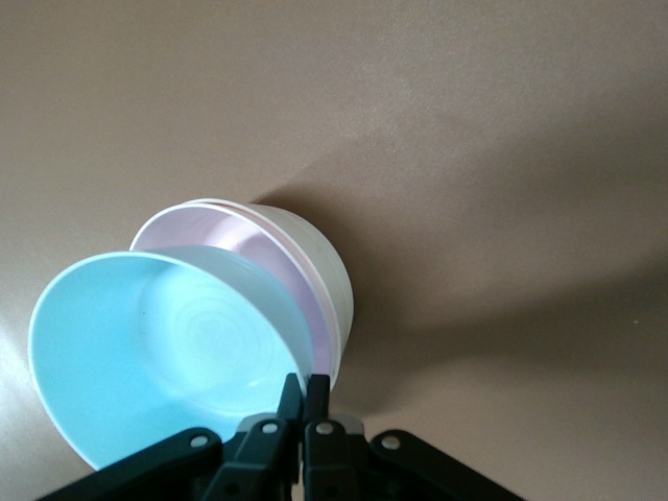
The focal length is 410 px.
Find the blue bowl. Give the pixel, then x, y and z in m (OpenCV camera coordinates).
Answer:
(157, 355), at (-0.087, 0.050, 0.194)

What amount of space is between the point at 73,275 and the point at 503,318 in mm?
180

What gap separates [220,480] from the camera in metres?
0.089

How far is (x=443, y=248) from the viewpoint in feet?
0.618

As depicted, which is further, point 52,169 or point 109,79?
point 52,169

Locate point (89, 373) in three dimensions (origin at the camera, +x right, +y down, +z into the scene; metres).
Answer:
(-0.106, 0.052, 0.171)

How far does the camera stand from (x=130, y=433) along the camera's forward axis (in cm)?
17.5

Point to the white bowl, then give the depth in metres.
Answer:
(318, 271), 0.183 metres

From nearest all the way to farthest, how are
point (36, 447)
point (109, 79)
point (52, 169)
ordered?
point (109, 79) < point (52, 169) < point (36, 447)

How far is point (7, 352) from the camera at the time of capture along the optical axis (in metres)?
0.388

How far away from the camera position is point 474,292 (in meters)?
0.188

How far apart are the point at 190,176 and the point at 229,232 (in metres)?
0.048

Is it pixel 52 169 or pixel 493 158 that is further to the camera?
pixel 52 169

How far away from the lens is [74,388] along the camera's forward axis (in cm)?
16.6

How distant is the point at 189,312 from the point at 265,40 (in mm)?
137

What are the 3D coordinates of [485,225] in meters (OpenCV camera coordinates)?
(0.066, -0.012, 0.178)

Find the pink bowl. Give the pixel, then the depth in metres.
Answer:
[224, 235], 0.221 metres

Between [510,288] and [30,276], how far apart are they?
1.214ft

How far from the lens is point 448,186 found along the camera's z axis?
0.180 meters

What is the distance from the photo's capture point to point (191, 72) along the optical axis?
21.9 centimetres
